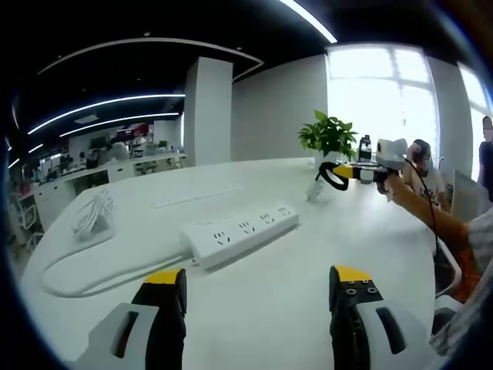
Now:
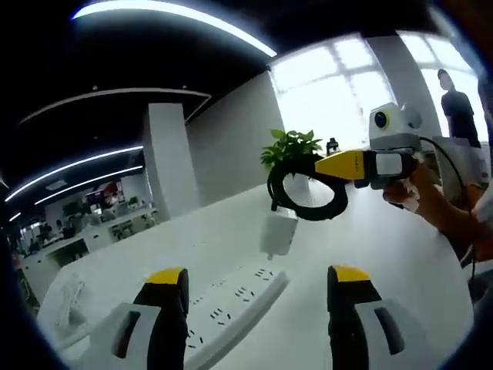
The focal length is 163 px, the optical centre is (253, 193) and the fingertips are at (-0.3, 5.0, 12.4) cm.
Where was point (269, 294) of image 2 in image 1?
[269, 233]
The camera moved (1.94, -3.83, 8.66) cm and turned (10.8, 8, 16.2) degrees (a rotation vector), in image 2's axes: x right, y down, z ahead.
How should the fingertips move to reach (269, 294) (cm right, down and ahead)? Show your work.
Match in image 1: (269, 233)
Lens distortion: too large to triangulate
Depth by eye ≈ 19.0 cm
Right of the camera ≈ 2.1 cm
Down from the camera ≈ 13.6 cm
From the fingertips = (right, down, depth) - fingertips = (2.1, 13.6, 19.0) - (-0.3, 5.0, 12.4) = (2.4, 8.6, 6.6) cm
Between the fingers? no
